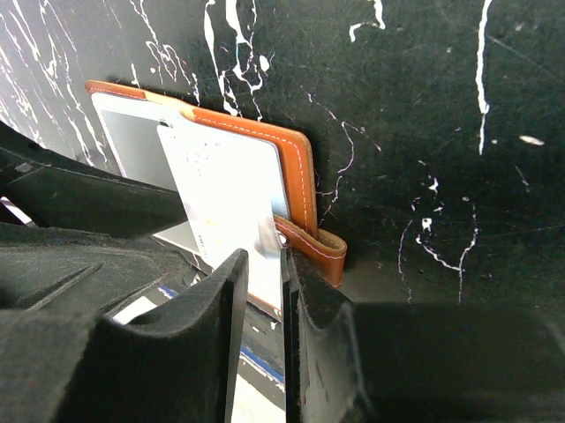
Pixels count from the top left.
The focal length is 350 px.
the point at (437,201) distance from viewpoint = 98mm
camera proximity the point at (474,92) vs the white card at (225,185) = the point at (474,92)
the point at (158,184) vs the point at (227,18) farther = the point at (158,184)
